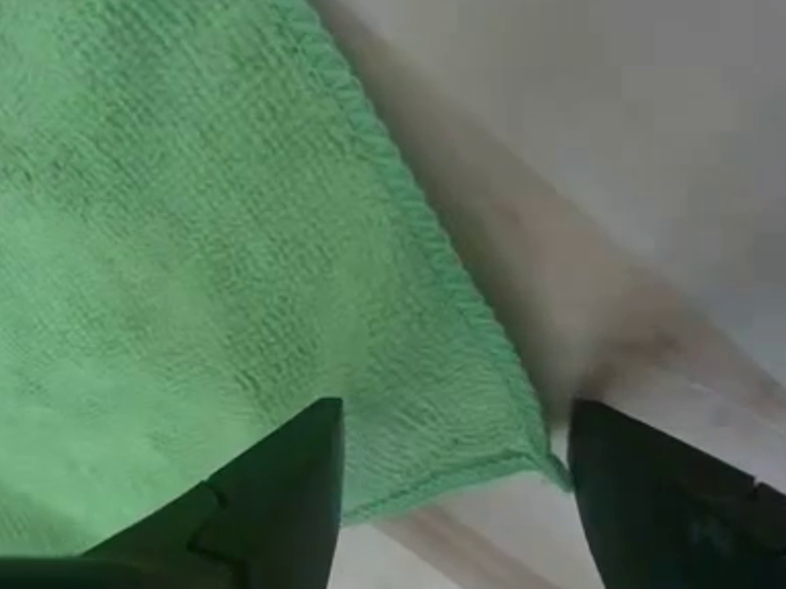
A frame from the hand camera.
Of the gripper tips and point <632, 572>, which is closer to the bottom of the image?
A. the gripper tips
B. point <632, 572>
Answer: B. point <632, 572>
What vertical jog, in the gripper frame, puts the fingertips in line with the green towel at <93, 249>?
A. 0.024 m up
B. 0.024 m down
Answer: A. 0.024 m up
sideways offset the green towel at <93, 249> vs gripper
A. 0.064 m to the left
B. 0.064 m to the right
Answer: A. 0.064 m to the left
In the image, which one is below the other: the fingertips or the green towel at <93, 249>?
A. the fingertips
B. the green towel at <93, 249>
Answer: A. the fingertips
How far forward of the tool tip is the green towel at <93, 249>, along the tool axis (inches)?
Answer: 0.7 in
